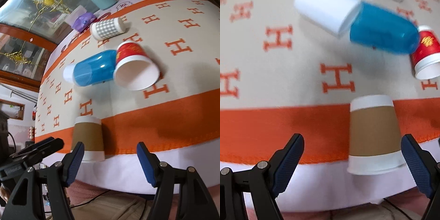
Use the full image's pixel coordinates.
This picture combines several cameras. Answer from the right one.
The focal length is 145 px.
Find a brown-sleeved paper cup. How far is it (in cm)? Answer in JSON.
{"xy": [374, 135], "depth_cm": 14.3}
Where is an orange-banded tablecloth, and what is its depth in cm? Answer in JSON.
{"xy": [233, 126], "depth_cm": 15.2}
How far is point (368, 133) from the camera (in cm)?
14.5
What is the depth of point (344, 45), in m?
0.215
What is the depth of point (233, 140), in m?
0.149
